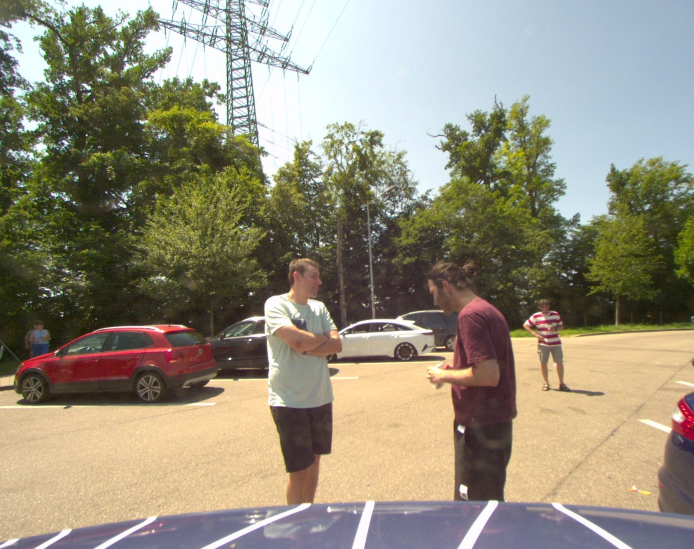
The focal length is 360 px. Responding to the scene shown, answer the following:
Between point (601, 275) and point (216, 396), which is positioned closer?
point (216, 396)

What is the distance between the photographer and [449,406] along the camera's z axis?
1709 millimetres

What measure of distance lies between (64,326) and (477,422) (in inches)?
944

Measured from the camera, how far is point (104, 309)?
67.4 feet

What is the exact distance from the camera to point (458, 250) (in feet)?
83.7

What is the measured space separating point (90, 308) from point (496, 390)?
2409 cm

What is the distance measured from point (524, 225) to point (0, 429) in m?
33.8

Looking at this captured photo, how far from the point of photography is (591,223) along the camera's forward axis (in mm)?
40496

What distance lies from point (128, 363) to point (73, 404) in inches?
82.6

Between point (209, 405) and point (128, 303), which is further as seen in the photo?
point (128, 303)

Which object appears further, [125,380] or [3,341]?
[3,341]

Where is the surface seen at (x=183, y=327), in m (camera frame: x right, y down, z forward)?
(-9.66, 3.27, 22.32)

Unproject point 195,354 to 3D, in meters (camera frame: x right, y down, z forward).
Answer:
(-3.06, 1.67, 7.54)

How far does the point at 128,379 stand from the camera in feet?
22.8

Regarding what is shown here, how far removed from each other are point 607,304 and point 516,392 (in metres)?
42.4

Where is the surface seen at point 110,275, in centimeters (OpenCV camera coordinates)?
(-1312, 18, 2159)

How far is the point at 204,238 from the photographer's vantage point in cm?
1735

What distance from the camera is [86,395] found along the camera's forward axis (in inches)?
278

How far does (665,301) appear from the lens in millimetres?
34125

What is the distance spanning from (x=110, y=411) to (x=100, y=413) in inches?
6.6

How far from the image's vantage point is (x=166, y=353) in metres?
7.04

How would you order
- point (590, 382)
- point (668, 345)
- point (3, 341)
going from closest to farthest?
1. point (590, 382)
2. point (668, 345)
3. point (3, 341)

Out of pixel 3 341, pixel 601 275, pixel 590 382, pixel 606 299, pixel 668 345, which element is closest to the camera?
pixel 590 382
